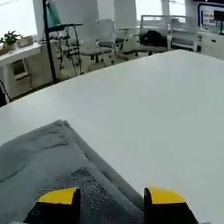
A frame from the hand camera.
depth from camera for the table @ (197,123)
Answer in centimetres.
About 21.0 cm
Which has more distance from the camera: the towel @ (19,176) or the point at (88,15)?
The point at (88,15)
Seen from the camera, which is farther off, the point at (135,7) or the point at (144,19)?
The point at (135,7)
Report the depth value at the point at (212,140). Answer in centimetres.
About 17.7 cm
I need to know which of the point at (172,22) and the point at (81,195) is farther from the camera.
The point at (172,22)
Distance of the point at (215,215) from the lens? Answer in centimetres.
About 9.7 cm
